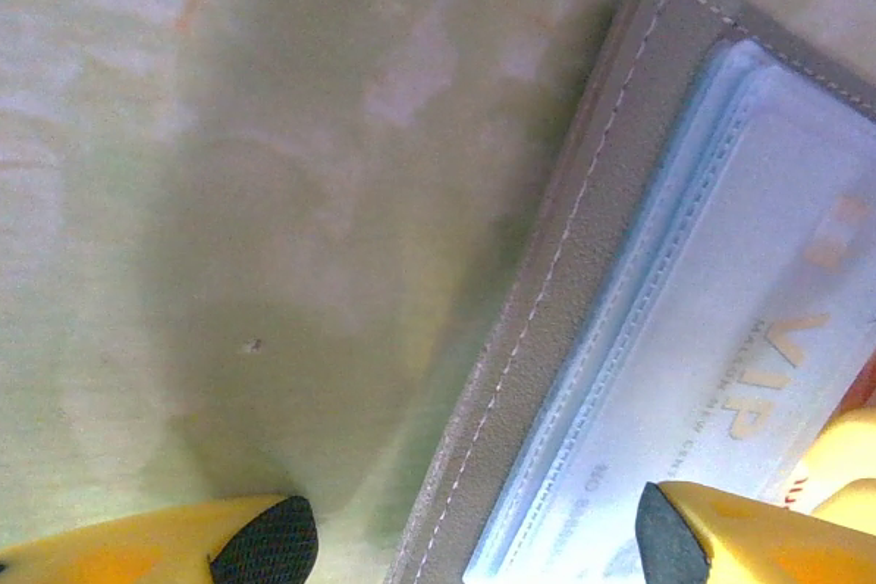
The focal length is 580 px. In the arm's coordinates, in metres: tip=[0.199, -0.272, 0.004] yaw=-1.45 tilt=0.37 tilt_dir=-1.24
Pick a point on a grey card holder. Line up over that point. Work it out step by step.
Grey card holder: pixel (680, 11)
Where the gripper would land: (463, 473)
Gap right in the image ≈ 0.024 m
Gap up in the image ≈ 0.069 m
Image right, in the arm's axes = (cos(yaw), sin(yaw)) = (cos(-1.45), sin(-1.45)) = (0.121, -0.993)
Image up, in the arm's axes = (-sin(yaw), cos(yaw)) = (0.993, 0.121)
Move = gap right × image right + gap up × image up = 0.024 × (0.121, -0.993) + 0.069 × (0.993, 0.121) = (0.071, -0.015) m
New position = tip + move = (0.199, -0.272) + (0.071, -0.015) = (0.270, -0.287) m
Length of the move = √(0.071² + (-0.015)²) = 0.073 m
Lined up already (within 0.02 m)? 0.073 ≥ 0.02, so no
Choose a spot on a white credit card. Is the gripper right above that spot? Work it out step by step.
White credit card: pixel (771, 260)
Where the gripper would land: (463, 473)
Gap right in the image ≈ 0.047 m
Gap up in the image ≈ 0.035 m
Image right, in the arm's axes = (cos(yaw), sin(yaw)) = (cos(-1.45), sin(-1.45)) = (0.121, -0.993)
Image up, in the arm's axes = (-sin(yaw), cos(yaw)) = (0.993, 0.121)
Move = gap right × image right + gap up × image up = 0.047 × (0.121, -0.993) + 0.035 × (0.993, 0.121) = (0.040, -0.042) m
New position = tip + move = (0.199, -0.272) + (0.040, -0.042) = (0.239, -0.314) m
Length of the move = √(0.040² + (-0.042)²) = 0.058 m
Lined up (within 0.02 m)? 0.058 ≥ 0.02, so no
